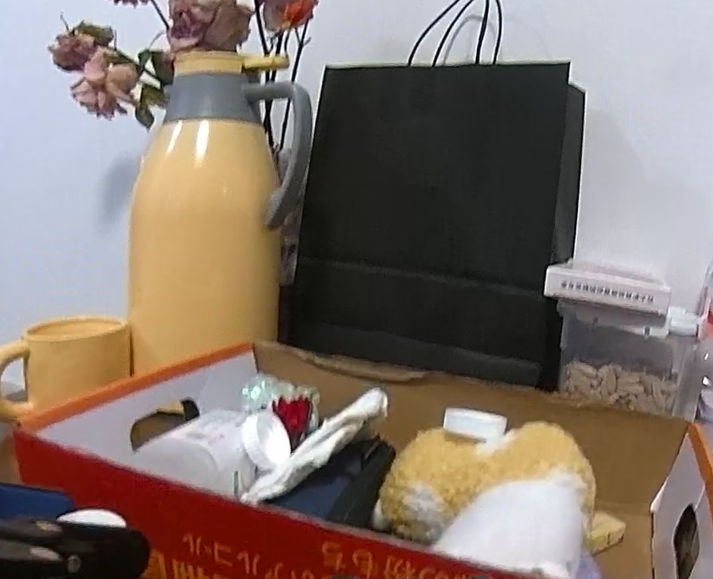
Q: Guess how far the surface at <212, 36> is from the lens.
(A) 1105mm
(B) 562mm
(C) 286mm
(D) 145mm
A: (B)
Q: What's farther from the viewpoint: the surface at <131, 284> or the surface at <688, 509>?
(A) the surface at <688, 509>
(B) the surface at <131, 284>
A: (B)
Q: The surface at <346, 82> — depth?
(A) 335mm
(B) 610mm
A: (B)
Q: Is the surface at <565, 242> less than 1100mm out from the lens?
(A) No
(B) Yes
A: (B)
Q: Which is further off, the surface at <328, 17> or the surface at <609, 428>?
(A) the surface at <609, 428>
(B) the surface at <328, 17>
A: (B)
